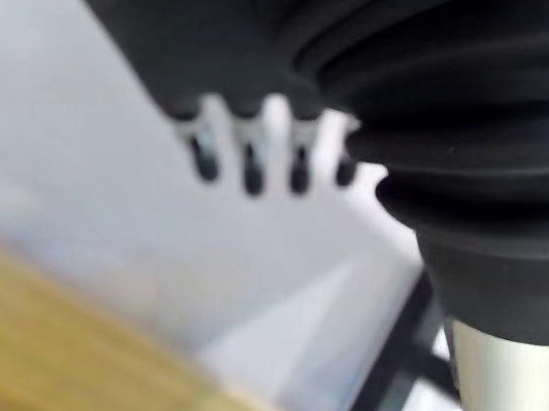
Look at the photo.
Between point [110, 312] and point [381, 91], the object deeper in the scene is point [110, 312].
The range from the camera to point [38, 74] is 209 millimeters.
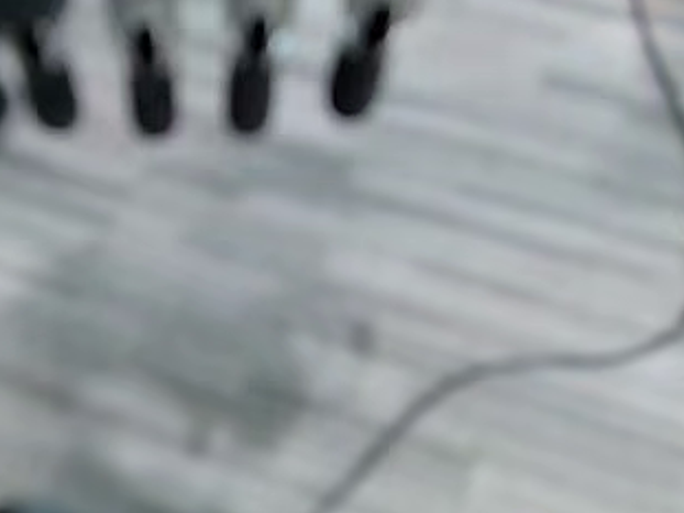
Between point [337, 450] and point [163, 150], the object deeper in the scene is point [163, 150].
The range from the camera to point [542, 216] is 737 millimeters.
